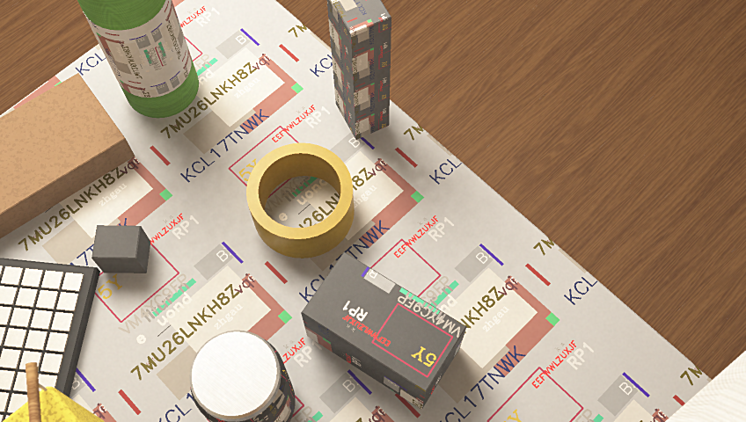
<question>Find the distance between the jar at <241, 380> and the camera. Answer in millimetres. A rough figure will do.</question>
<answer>669</answer>
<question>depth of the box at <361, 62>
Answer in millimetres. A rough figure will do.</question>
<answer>762</answer>
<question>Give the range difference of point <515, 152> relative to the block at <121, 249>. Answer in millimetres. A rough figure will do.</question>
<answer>1141</answer>
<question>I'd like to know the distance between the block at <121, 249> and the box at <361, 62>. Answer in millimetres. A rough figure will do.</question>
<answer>272</answer>
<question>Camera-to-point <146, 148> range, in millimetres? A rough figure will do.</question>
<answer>880</answer>
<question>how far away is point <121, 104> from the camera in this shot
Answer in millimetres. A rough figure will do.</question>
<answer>901</answer>
